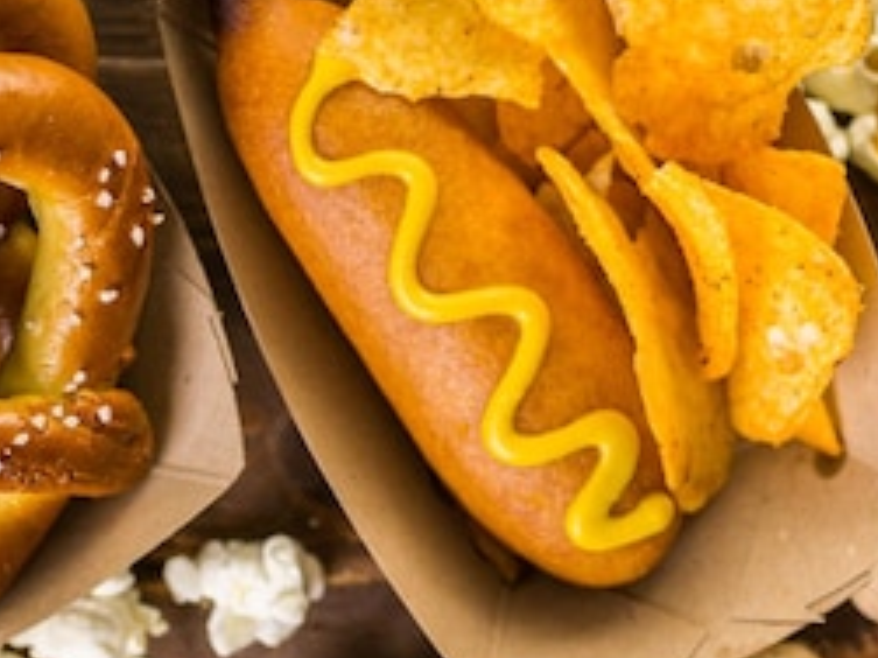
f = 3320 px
How wide should I open the fingers to get around the yellow mustard zigzag at (487,306)?

2.3 centimetres

What does the yellow mustard zigzag at (487,306) measure lengthwise?
[1] 18.2 centimetres
[2] 9.5 centimetres

2

